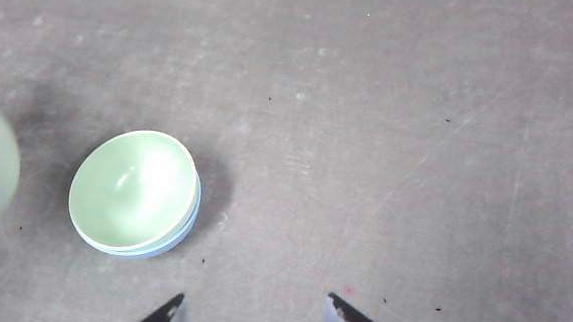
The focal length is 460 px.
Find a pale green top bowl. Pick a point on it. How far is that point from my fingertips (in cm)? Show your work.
Where the fingertips would meet: pixel (256, 305), depth ≈ 13.4 cm
Pale green top bowl: pixel (133, 187), depth ≈ 53.2 cm
Ahead = object depth - fingertip depth = 53.2 - 13.4 = 39.8 cm
Right of the fingertips ≈ -14.4 cm
Down from the fingertips ≈ -6.0 cm
Distance = sqrt(ahead^2 + right^2 + down^2) = sqrt(39.8^2 + (-14.4)^2 + (-6.0)^2) = 42.7 cm
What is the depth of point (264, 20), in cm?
65.2
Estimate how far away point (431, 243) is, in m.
0.49
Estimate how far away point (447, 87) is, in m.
0.59
